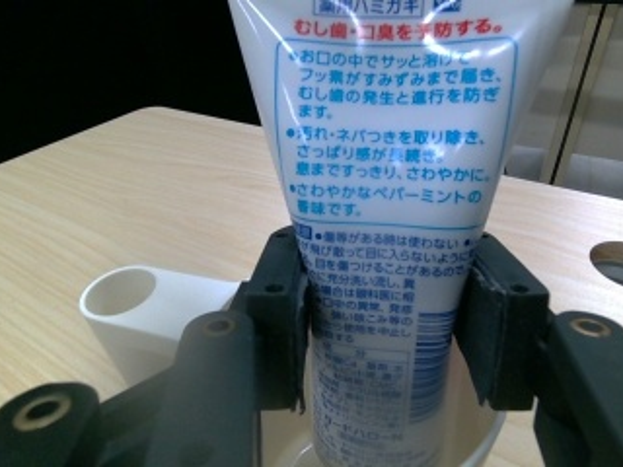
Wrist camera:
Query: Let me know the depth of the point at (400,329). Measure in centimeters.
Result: around 8.0 centimeters
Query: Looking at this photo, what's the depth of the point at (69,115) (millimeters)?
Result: around 919 millimeters
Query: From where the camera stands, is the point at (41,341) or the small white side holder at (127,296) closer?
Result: the small white side holder at (127,296)
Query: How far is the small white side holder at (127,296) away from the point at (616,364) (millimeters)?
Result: around 117 millimeters
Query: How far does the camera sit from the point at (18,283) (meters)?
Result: around 0.288 meters
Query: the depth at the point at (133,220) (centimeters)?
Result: around 34.2 centimeters
